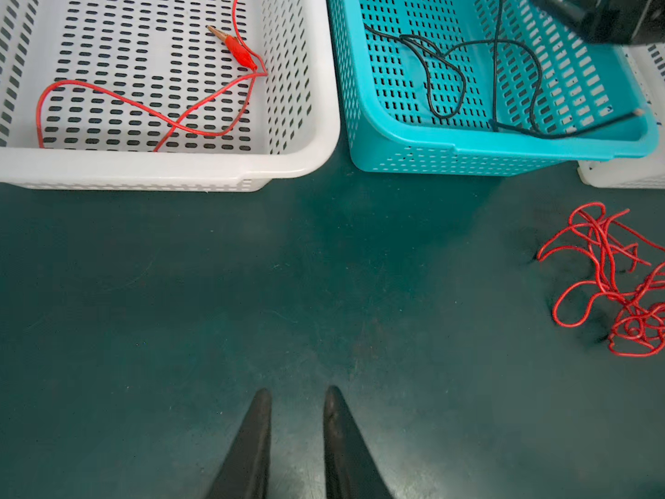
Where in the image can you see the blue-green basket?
[480,153]

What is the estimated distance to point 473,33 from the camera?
0.413m

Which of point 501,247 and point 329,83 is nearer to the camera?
point 329,83

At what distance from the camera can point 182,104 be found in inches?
10.43

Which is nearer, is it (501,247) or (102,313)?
(102,313)

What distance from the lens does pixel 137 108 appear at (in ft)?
0.824

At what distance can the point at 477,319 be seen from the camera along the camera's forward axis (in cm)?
30.8

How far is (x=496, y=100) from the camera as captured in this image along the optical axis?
1.270 feet

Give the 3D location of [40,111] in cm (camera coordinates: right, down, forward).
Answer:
(-22.5, -9.9, 20.7)

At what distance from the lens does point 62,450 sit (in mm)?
186

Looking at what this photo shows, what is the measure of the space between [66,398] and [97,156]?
161 millimetres

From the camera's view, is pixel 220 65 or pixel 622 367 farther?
pixel 622 367

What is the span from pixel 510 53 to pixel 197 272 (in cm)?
41.6

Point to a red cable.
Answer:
(242, 57)

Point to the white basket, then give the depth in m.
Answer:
[100,166], 0.139 m

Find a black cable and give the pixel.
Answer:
[435,55]

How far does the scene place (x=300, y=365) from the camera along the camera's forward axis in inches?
9.73

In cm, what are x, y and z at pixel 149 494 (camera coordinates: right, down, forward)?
(-12.1, 15.0, 19.6)

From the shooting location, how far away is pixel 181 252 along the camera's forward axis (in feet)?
0.786

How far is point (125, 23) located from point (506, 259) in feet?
1.438

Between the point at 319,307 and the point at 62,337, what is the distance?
19.0 centimetres
